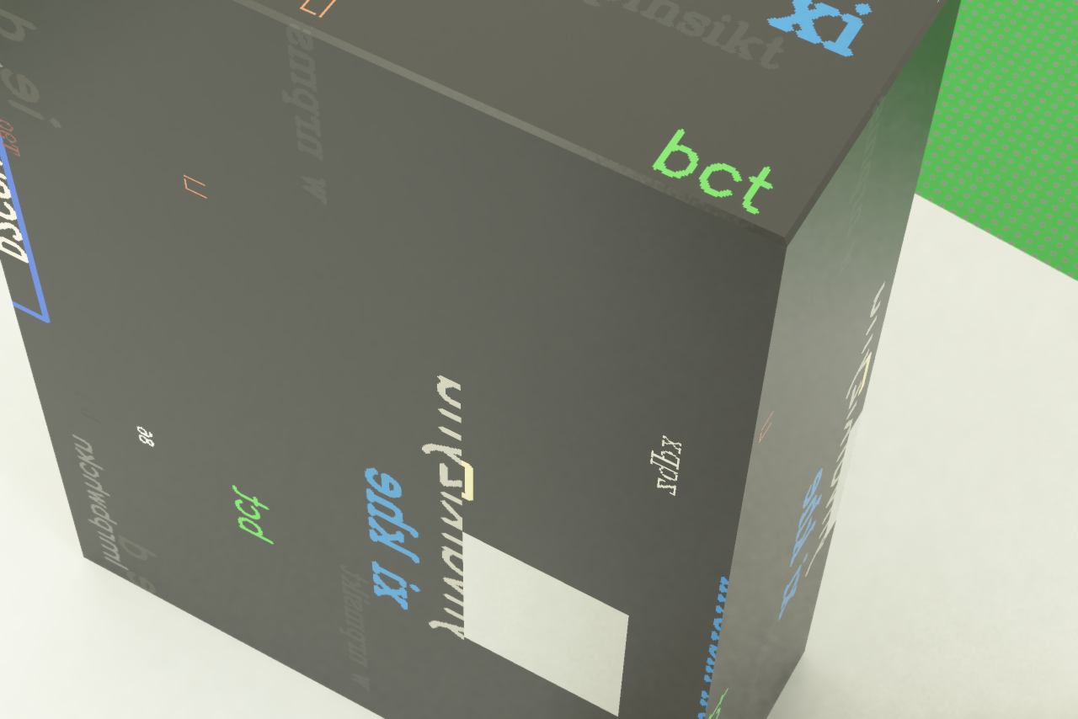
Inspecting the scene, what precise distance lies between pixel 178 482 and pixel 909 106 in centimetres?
18.5

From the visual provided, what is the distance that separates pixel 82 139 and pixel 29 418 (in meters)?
0.173

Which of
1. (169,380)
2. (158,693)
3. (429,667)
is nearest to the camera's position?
(169,380)

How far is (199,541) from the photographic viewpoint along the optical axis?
0.476 meters

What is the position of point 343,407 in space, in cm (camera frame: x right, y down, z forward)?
(-3.4, 0.8, 40.1)

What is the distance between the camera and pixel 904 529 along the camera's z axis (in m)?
0.526

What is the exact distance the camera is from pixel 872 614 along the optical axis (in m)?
0.513

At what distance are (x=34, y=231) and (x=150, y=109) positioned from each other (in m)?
0.061

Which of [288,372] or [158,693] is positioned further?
[158,693]

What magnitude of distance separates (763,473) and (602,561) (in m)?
0.043

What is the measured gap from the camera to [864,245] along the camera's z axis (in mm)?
356

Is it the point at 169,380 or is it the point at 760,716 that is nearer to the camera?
the point at 169,380

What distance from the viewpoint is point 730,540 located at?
1.201 ft

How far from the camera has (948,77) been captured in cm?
166.8

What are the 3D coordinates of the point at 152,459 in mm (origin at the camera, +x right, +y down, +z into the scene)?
(-77, 20, 458)

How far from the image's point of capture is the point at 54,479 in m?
0.529

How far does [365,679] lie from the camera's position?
1.589ft

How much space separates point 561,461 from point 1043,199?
1283 mm

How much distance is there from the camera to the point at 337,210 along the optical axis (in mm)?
355

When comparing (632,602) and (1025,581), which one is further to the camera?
(1025,581)

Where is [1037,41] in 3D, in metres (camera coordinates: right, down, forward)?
(0.366, -0.233, 1.690)

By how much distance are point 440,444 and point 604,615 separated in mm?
44

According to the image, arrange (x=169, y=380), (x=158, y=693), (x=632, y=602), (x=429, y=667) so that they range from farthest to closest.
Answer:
(x=158, y=693) → (x=429, y=667) → (x=169, y=380) → (x=632, y=602)
